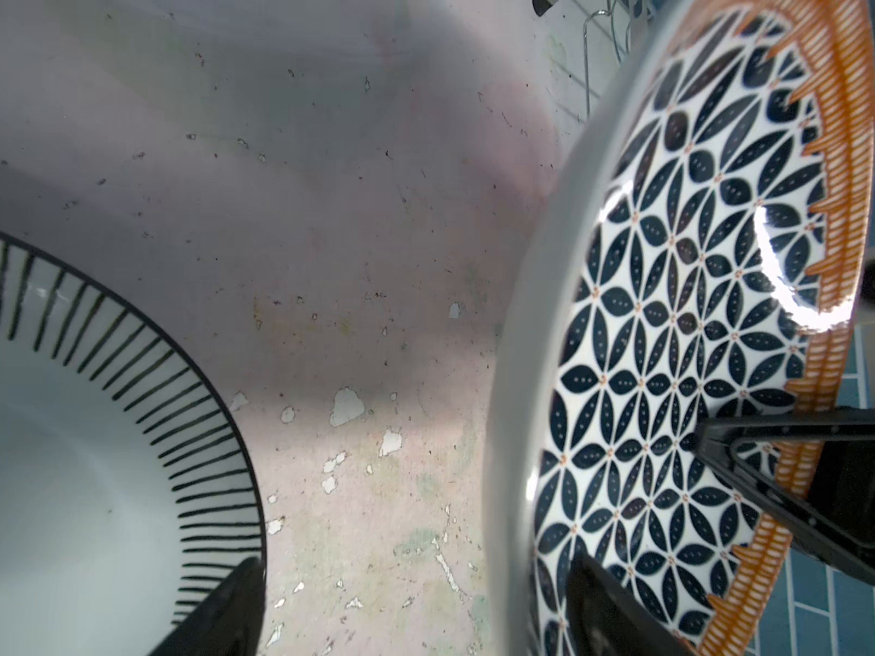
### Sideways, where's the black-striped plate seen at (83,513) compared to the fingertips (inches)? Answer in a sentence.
For the fingers to line up with the black-striped plate seen at (83,513), the hand should shift 4.5 in left.

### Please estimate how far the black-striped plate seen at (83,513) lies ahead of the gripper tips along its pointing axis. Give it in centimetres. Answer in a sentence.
Looking down the gripper's axis, the fingertips are behind the black-striped plate seen at (83,513) by 2.8 cm.

